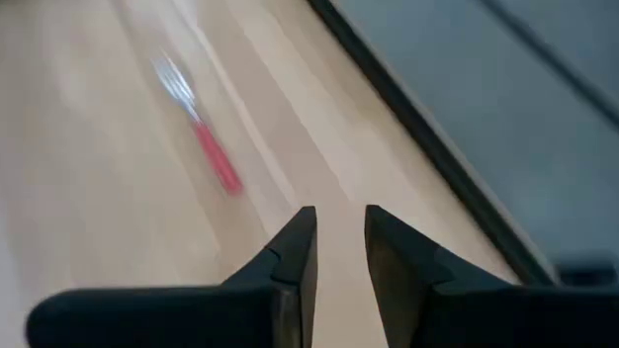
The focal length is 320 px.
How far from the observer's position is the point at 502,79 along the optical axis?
122.8cm

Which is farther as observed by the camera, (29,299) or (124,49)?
(124,49)

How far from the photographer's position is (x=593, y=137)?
1.13 meters

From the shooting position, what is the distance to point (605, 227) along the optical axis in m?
1.02

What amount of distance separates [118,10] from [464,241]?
530mm

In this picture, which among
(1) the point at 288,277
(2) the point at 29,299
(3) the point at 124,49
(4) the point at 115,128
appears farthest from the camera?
(3) the point at 124,49

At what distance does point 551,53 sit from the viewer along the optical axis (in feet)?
4.12

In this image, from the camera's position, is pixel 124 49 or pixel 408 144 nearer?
pixel 408 144

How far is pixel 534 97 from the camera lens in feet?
3.90

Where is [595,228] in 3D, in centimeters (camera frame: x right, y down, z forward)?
(90.4, 17.4, 101.1)

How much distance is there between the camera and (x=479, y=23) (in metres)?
1.32

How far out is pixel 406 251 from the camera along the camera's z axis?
74 millimetres

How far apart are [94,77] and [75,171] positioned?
5.04 inches

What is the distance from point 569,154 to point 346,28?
110.2cm

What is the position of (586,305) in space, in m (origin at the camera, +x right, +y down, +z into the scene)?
(0.030, 0.014, 0.035)

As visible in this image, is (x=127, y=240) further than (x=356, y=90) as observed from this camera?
No

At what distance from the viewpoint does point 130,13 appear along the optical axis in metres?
0.44

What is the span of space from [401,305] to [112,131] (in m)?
0.40

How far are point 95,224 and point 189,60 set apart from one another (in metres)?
0.22

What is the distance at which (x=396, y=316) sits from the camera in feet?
0.26

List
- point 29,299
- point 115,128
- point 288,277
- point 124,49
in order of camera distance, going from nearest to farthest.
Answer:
point 288,277 < point 29,299 < point 115,128 < point 124,49

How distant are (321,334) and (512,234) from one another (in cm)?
21.1

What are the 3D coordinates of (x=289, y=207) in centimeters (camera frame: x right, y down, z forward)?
(-2.1, 3.5, 33.9)
